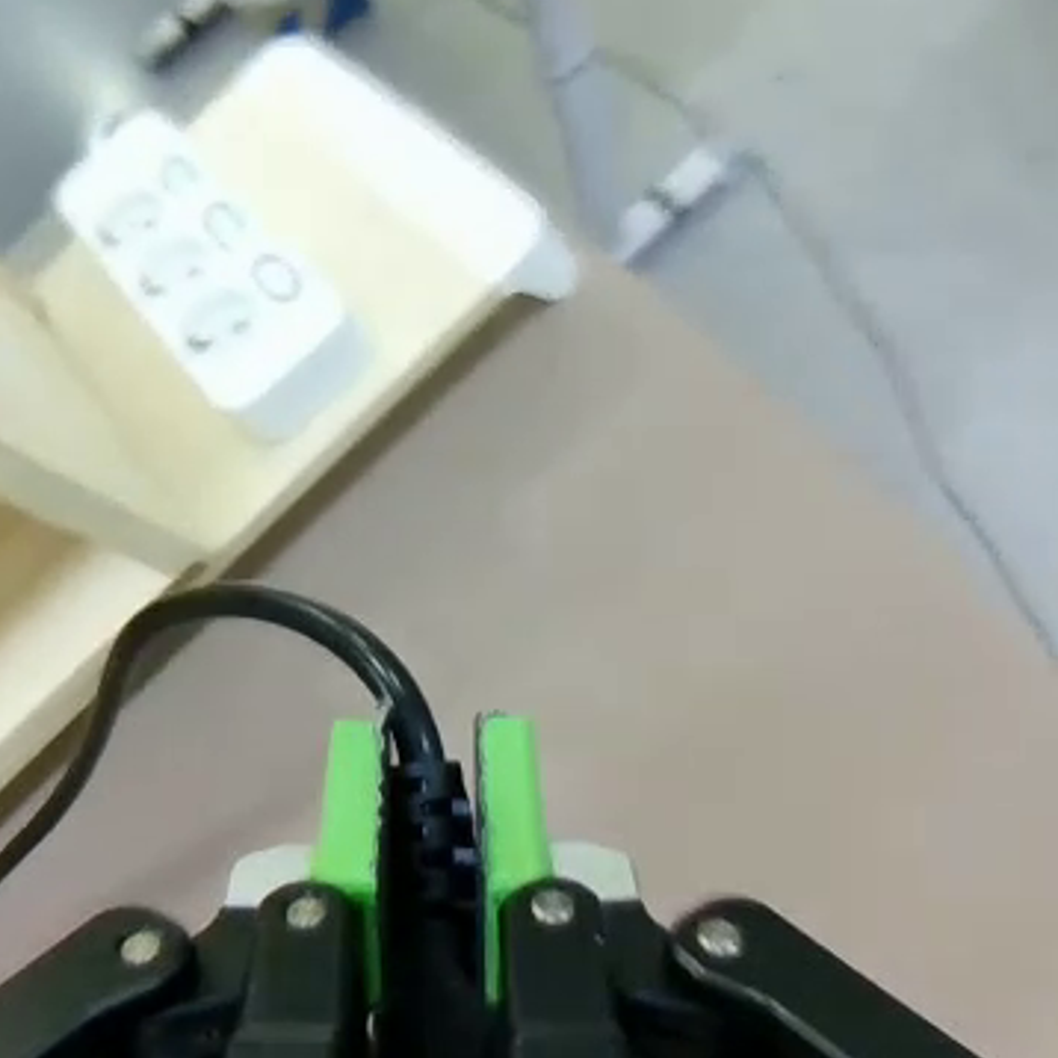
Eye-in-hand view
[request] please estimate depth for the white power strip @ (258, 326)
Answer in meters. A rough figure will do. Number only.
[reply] 0.44
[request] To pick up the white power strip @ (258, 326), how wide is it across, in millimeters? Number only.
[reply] 65
